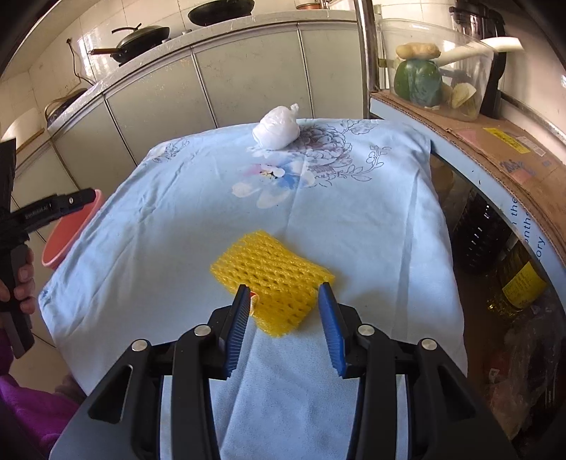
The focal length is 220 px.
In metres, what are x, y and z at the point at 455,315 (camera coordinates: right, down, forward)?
(0.115, 0.055, 0.104)

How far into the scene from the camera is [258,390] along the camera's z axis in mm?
108

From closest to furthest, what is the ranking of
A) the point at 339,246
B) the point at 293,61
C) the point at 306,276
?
1. the point at 306,276
2. the point at 339,246
3. the point at 293,61

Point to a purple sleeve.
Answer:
(36, 410)

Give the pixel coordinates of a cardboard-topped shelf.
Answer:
[495, 142]

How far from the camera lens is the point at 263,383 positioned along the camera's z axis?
0.11m

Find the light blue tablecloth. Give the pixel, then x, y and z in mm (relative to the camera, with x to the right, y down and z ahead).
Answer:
[177, 226], at (-121, -8, 226)

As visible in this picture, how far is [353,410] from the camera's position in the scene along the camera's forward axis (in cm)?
9.0

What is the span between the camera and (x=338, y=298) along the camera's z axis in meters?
0.14

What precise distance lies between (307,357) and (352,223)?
118 millimetres

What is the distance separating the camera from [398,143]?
0.805ft

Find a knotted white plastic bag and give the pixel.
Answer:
(278, 127)

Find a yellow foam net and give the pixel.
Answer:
(272,278)

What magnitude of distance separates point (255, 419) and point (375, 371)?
9.1cm

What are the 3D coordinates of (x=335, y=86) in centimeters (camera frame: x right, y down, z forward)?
(21.5, -61.4, 73.6)

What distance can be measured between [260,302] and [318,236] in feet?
0.25

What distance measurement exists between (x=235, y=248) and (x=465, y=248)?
0.62 m

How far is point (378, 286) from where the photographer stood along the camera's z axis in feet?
0.46

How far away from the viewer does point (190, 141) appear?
0.37 m

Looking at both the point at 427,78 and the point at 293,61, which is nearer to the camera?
the point at 427,78

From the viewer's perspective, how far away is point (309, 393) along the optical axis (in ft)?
0.34

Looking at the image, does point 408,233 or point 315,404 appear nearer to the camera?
point 315,404
